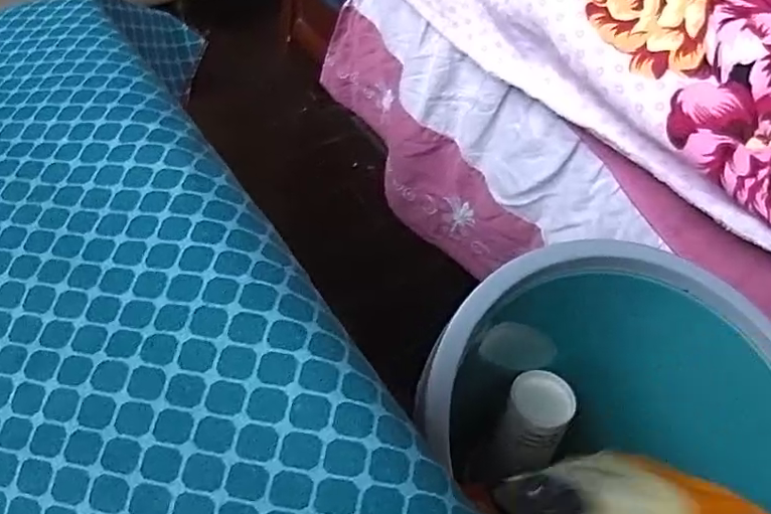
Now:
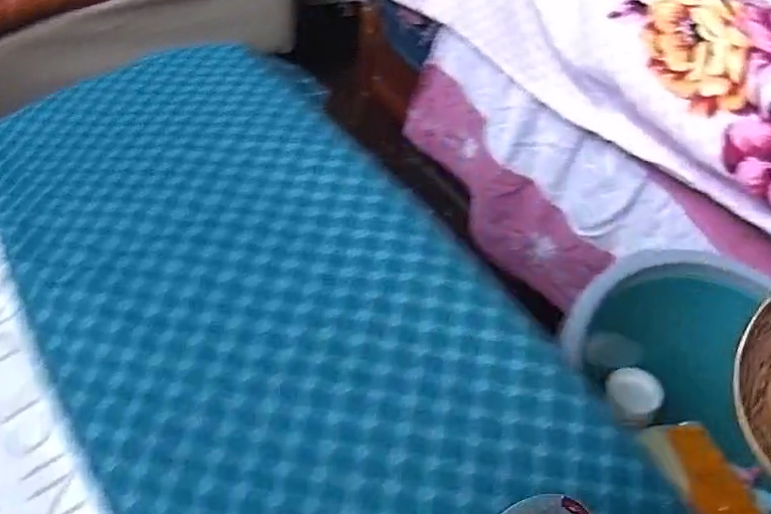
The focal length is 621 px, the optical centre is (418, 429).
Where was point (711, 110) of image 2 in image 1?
[659, 68]
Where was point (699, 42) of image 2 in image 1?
out of view
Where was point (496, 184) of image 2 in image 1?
[412, 142]
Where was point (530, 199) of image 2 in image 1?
[448, 160]
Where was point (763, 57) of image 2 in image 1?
[729, 11]
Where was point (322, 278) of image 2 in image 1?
[97, 304]
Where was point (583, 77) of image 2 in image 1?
[509, 24]
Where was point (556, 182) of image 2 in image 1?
[476, 142]
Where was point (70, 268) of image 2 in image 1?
out of view
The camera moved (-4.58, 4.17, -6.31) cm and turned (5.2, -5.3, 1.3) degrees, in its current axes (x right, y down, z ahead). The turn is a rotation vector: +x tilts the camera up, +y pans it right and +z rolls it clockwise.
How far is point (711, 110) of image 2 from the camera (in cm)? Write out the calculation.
In image 1: (659, 68)
Lens distortion: too large to triangulate
Depth by eye ≈ 37.1 cm
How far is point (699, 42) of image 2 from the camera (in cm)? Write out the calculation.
In image 1: out of view, so can't triangulate
Depth by eye ≈ 36.4 cm
